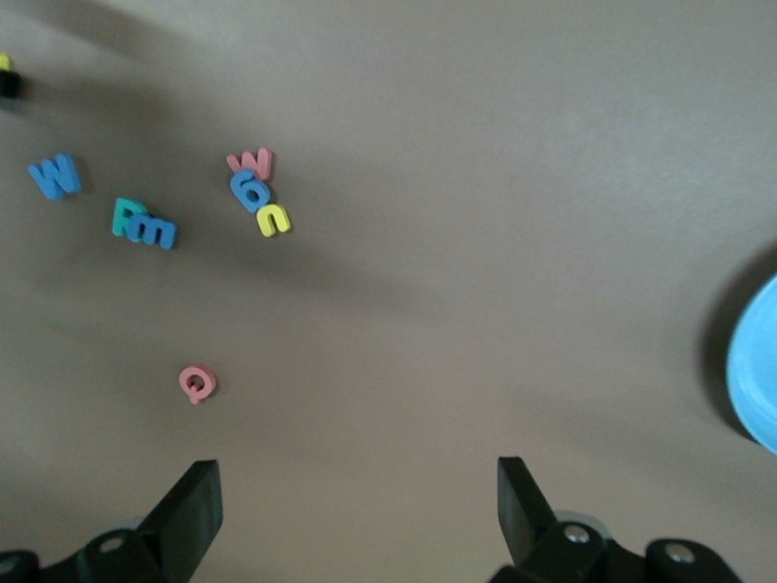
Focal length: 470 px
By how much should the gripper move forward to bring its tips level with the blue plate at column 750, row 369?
~19.9 cm

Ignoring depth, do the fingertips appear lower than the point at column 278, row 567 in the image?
No

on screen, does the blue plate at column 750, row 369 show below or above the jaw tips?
Above

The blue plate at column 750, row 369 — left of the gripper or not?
No

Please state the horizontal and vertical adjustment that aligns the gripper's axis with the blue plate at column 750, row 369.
29.6 cm to the right / 2.4 cm down

